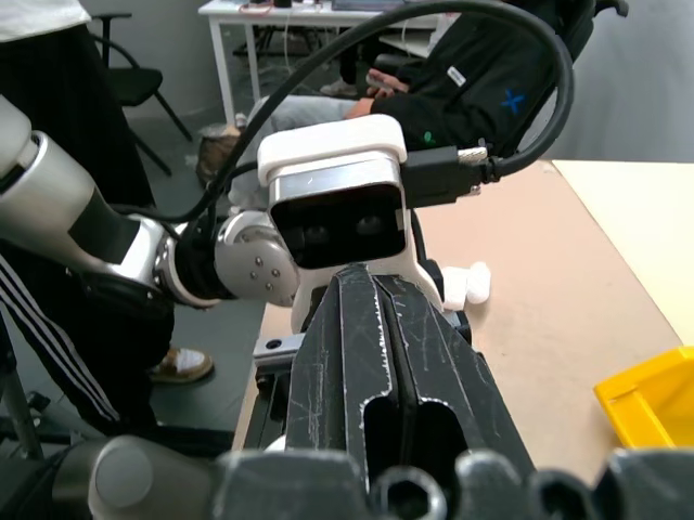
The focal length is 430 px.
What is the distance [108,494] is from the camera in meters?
0.305

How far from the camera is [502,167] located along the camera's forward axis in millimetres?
141

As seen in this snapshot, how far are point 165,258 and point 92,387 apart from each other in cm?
61.7

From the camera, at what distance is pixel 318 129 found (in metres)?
0.136

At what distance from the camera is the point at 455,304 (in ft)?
1.261

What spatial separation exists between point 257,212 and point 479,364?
21.7cm

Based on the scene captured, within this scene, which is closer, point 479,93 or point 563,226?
point 563,226

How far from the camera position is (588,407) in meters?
0.324

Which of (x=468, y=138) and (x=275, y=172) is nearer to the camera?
(x=275, y=172)

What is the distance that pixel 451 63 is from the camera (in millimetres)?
917

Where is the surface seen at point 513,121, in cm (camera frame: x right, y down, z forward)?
(35.3, -28.2, 87.9)

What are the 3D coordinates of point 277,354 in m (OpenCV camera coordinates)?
(-0.031, 0.046, 0.206)

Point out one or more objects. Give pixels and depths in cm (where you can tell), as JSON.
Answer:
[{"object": "standing person", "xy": [54, 130]}, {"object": "seated person", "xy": [455, 88], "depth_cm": 90.9}]

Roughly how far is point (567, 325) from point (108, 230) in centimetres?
38.9

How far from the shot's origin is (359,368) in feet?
0.205

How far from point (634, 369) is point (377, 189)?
26.3cm

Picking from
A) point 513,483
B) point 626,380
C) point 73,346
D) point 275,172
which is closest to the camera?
point 513,483

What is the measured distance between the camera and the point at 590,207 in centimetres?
55.8
